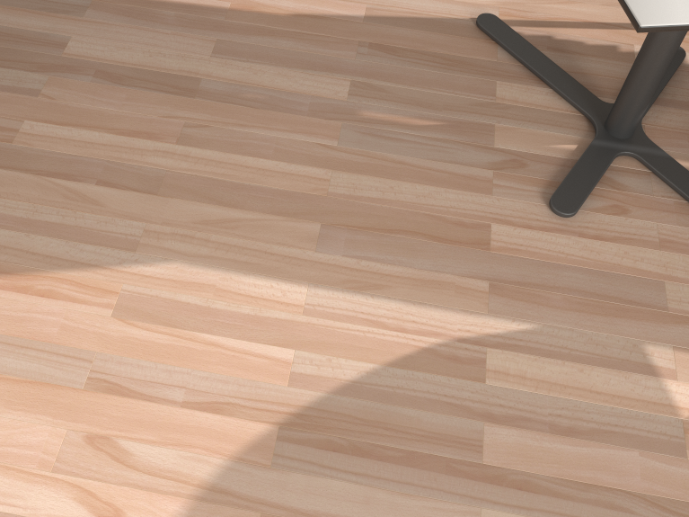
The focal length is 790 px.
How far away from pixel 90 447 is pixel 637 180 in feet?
4.85

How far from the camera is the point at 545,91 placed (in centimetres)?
225

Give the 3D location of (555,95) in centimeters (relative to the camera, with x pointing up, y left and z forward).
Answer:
(47, -61, 224)

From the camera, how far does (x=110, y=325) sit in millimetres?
1754

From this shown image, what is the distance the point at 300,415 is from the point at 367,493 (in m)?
0.20

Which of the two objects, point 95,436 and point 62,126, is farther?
point 62,126

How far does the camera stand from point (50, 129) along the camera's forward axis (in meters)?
2.04

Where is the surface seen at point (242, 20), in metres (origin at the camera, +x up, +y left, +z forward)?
(0.72, 0.31, 2.33)

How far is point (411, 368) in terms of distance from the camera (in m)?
1.75

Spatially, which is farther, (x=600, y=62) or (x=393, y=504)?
(x=600, y=62)

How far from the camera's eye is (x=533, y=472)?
1.65m

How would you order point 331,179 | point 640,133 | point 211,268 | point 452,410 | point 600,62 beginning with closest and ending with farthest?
1. point 452,410
2. point 211,268
3. point 331,179
4. point 640,133
5. point 600,62

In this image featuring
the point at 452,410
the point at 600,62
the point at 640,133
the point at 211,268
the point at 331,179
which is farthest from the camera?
the point at 600,62

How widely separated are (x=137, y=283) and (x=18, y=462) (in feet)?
1.44

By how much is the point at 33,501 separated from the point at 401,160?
115cm

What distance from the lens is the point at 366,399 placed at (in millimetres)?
1709

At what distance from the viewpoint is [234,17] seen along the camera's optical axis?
233 centimetres

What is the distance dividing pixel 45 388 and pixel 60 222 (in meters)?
0.42

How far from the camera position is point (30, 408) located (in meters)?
1.64

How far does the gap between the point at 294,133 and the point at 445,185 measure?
1.39ft

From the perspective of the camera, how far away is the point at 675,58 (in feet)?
7.66

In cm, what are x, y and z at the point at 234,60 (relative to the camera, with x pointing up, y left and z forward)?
(57, 32, 223)

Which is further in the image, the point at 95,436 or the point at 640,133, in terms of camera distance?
the point at 640,133
